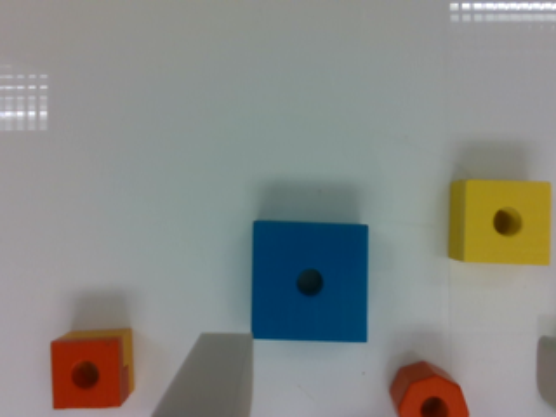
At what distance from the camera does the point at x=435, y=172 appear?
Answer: Roughly 34.5 cm
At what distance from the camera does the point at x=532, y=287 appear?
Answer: Roughly 34.4 cm
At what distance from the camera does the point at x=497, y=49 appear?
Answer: Roughly 34.6 cm
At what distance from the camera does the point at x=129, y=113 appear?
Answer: Roughly 34.5 cm
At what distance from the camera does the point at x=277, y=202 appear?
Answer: Roughly 34.5 cm
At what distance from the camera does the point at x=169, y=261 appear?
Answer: Roughly 34.4 cm
